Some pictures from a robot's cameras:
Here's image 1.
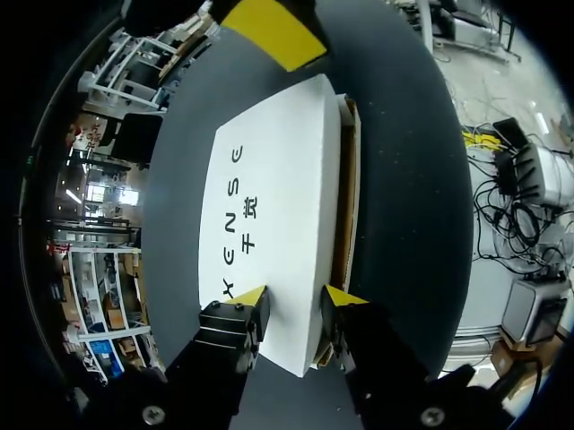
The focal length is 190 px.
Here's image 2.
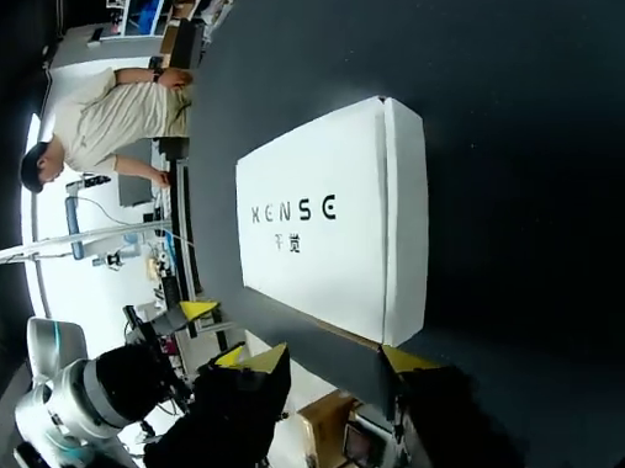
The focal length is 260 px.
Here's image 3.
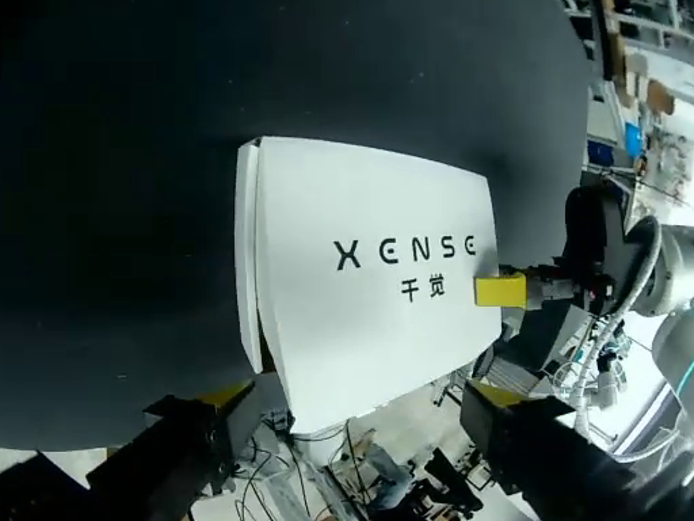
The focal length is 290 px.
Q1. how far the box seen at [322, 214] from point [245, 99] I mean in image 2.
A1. 29.0 centimetres.

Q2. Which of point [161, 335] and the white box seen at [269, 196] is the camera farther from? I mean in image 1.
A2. Point [161, 335].

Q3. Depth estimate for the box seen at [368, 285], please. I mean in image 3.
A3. 14.9 centimetres.

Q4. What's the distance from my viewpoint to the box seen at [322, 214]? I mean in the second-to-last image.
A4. 14.9 centimetres.

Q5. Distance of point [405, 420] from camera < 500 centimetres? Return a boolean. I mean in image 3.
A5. True

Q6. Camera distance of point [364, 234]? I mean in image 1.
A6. 14.3 centimetres.

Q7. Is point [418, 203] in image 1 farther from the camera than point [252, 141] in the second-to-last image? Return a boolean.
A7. False

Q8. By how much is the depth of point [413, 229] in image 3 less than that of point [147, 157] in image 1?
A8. 100.7 centimetres.

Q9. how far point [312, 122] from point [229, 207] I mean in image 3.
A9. 7.7 centimetres.

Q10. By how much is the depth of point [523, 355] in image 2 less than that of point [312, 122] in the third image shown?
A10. 8.0 centimetres.

